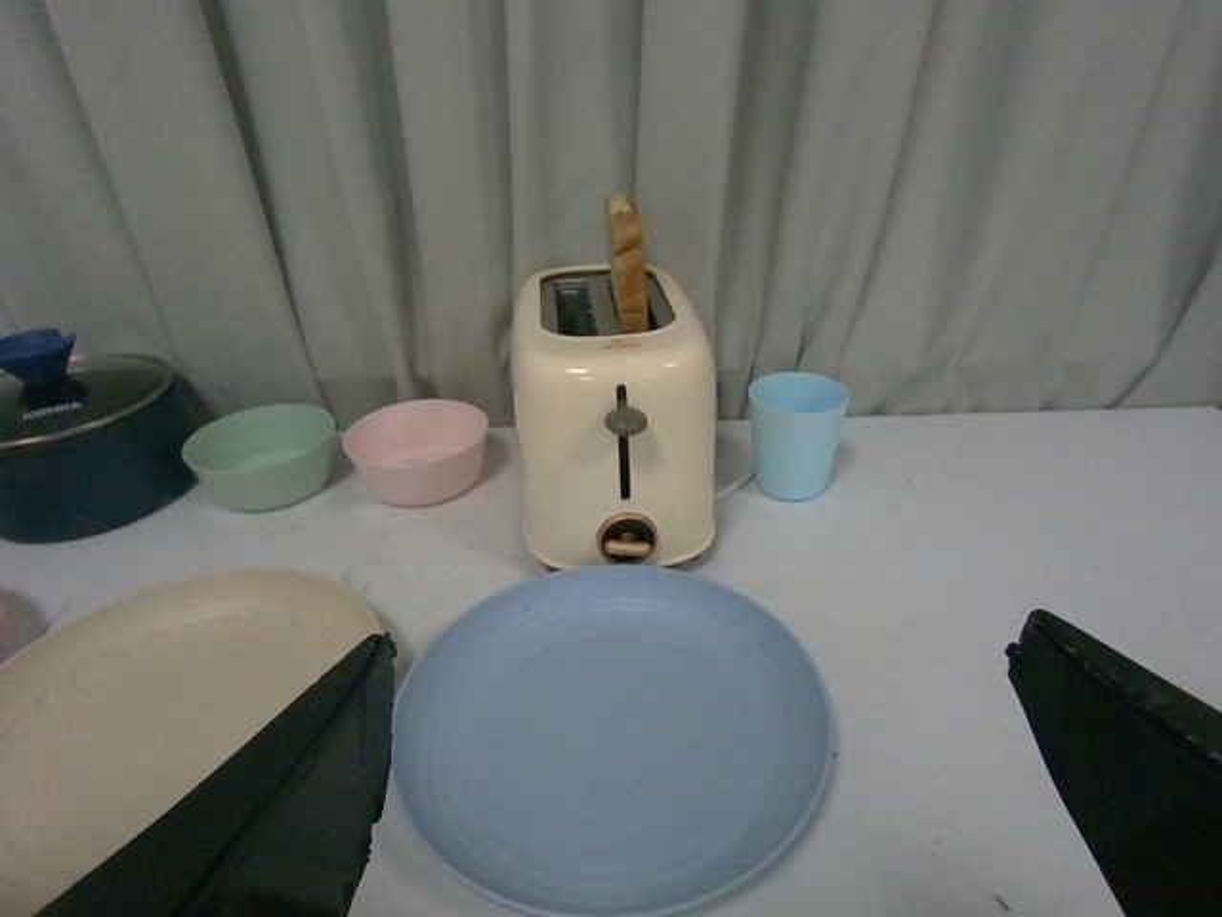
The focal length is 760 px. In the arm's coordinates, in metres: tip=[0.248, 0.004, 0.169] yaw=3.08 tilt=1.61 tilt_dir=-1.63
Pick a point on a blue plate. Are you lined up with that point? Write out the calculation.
Blue plate: pixel (611, 734)
Where the gripper would land if lowered vertically: below the picture
Gap right in the picture ≈ -0.017 m
Gap up in the picture ≈ 0.215 m
Picture right, in the arm's axes = (cos(yaw), sin(yaw)) = (cos(3.08), sin(3.08)) = (-0.998, 0.062)
Picture up, in the arm's axes = (-sin(yaw), cos(yaw)) = (-0.062, -0.998)
Move = gap right · picture right + gap up · picture up = -0.017 · (-0.998, 0.062) + 0.215 · (-0.062, -0.998) = (0.004, -0.216) m
New position = tip + move = (0.248, 0.004) + (0.004, -0.216) = (0.252, -0.212) m
Distance to move = √(0.004² + (-0.216)²) = 0.216 m
Lined up (within 0.02 m)? 0.216 ≥ 0.02, so no
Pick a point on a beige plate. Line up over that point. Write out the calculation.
Beige plate: pixel (155, 709)
Where the gripper would land if lowered vertically: below the picture
Gap right in the picture ≈ -0.277 m
Gap up in the picture ≈ 0.235 m
Picture right, in the arm's axes = (cos(yaw), sin(yaw)) = (cos(3.08), sin(3.08)) = (-0.998, 0.062)
Picture up, in the arm's axes = (-sin(yaw), cos(yaw)) = (-0.062, -0.998)
Move = gap right · picture right + gap up · picture up = -0.277 · (-0.998, 0.062) + 0.235 · (-0.062, -0.998) = (0.262, -0.252) m
New position = tip + move = (0.248, 0.004) + (0.262, -0.252) = (0.510, -0.248) m
Distance to move = √(0.262² + (-0.252)²) = 0.364 m
Lined up already (within 0.02 m)? 0.364 ≥ 0.02, so no
